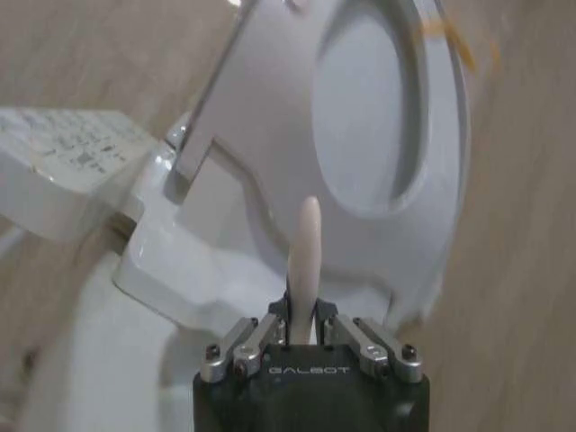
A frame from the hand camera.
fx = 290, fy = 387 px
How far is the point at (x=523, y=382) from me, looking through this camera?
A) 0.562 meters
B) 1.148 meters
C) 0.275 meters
A
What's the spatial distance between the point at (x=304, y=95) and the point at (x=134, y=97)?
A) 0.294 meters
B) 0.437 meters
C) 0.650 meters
B
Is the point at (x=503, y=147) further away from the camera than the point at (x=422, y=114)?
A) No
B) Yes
B
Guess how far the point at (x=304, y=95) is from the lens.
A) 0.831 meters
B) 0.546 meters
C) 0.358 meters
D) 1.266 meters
C
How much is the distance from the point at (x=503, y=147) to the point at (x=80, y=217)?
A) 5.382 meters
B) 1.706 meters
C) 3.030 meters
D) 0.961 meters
D
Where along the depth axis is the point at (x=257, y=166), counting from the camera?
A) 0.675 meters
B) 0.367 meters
B
